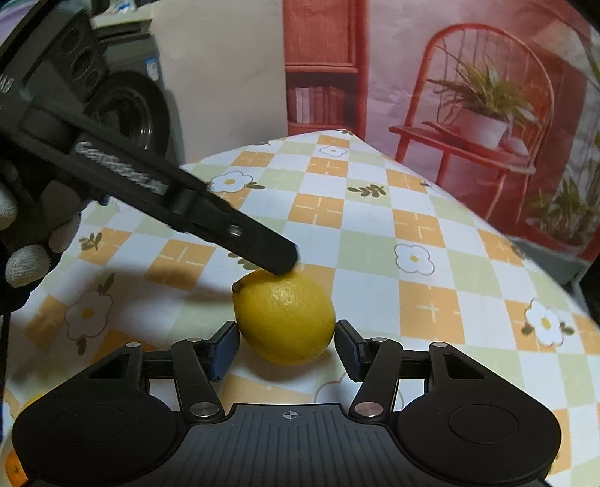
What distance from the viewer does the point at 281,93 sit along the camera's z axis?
87.1 centimetres

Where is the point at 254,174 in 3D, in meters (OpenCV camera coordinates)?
(-0.043, -0.114, 0.349)

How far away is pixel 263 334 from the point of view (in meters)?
0.124

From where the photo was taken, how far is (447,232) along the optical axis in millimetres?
260

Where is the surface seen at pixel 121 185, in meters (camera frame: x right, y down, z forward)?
(-0.047, -0.022, 0.067)

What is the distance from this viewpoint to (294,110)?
2.134ft

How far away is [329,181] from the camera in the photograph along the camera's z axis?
0.331 meters

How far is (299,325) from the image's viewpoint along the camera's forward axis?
0.404 feet

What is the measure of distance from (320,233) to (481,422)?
22.6cm

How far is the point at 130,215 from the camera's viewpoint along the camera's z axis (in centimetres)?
29.5

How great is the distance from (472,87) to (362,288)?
637 mm

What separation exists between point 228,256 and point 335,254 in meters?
0.093

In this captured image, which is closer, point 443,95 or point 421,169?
point 443,95

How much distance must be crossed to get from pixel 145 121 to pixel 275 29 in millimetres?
617

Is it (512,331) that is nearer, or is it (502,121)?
(512,331)

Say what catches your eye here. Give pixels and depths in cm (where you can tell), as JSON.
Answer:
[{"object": "orange fruit", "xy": [14, 468]}, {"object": "lemon", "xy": [285, 318], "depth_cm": 12.3}, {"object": "washing machine", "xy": [131, 105], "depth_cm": 85.0}]

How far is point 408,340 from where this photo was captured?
0.175m

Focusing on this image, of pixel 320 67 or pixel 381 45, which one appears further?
pixel 320 67
